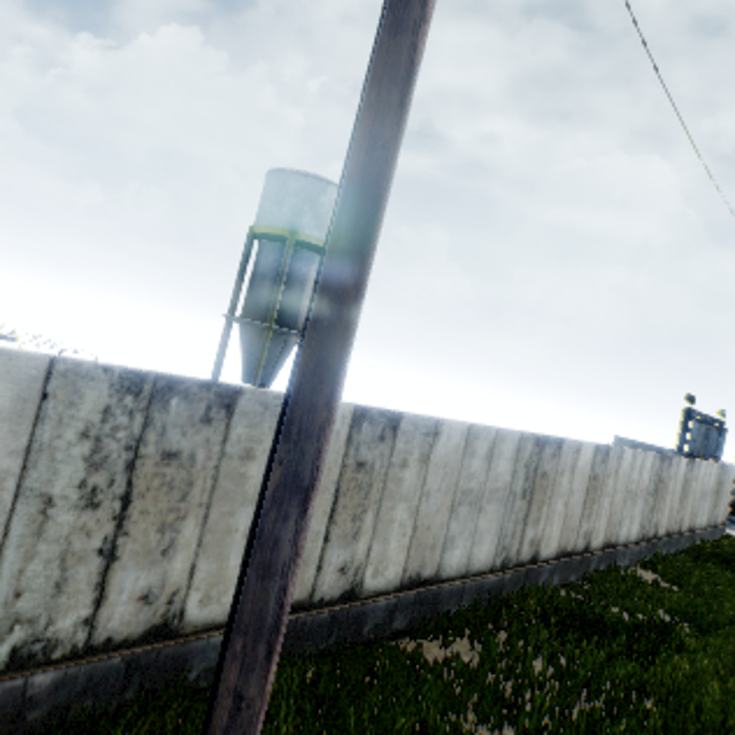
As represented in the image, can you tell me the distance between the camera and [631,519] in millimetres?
23892

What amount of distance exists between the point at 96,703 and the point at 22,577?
1872 millimetres

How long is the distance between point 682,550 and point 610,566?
962cm

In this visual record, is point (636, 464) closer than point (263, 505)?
No

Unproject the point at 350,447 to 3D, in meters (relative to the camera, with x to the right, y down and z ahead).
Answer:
(-0.26, 1.12, 10.94)

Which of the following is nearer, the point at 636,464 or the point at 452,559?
the point at 452,559

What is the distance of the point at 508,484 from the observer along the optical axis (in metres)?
15.8

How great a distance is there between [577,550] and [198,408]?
47.6 ft

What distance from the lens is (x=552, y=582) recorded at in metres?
18.9

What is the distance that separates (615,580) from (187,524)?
1617cm

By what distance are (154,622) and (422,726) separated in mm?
3547

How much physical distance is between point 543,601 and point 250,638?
15.3 m

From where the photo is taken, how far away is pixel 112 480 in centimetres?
768

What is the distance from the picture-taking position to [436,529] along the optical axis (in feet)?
44.5

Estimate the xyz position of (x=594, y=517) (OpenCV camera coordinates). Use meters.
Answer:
(6.13, 3.98, 20.81)

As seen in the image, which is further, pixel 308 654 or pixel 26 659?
pixel 308 654

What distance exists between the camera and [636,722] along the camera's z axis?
447 inches

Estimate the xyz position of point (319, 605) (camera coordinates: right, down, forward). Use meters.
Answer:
(-0.70, 3.39, 11.11)

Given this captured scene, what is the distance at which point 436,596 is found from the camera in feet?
45.8

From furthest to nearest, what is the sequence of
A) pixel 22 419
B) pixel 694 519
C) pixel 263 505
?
pixel 694 519
pixel 22 419
pixel 263 505

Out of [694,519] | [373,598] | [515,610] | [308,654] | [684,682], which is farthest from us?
[694,519]

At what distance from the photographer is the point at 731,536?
3839 cm

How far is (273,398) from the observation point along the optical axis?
939cm
